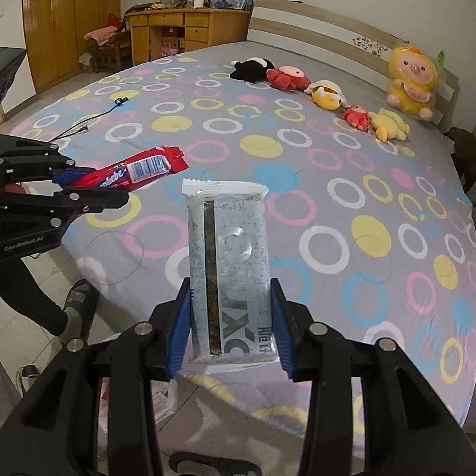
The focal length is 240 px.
### how far is the red wrapper from the camera along each axis (x right, y down, z forward)? give three numbers in centimeters.
-6.3, -4.7, 16.6

### What translation vector, in centimeters, points from the camera to the silver packet? Axes: x right, y down, z forward.
-0.3, 0.1, 11.5

